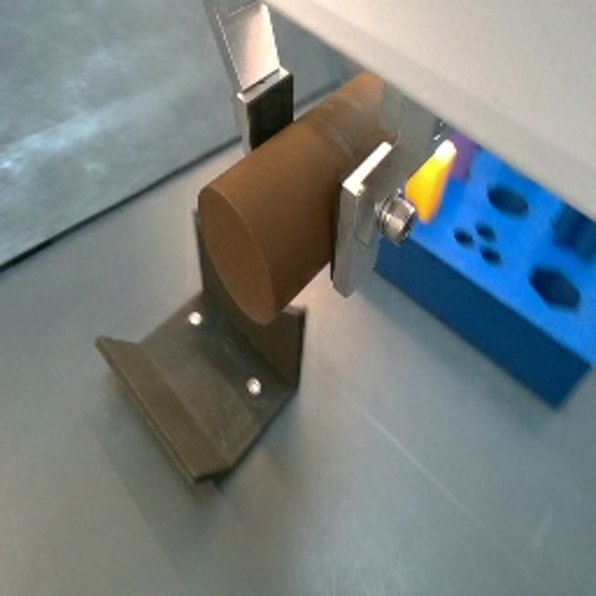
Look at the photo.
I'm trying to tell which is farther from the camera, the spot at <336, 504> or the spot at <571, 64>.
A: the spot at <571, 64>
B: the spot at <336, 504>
B
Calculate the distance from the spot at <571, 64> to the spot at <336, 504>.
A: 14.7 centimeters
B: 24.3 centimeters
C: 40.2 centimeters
B
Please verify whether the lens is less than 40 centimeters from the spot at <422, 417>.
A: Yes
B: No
A
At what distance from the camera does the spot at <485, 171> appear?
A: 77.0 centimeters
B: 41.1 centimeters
B
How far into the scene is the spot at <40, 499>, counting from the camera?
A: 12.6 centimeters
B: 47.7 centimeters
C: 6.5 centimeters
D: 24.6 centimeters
D
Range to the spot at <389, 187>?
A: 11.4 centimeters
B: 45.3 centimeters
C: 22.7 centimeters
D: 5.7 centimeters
A
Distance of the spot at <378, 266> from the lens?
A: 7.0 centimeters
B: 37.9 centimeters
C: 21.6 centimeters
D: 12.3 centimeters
B
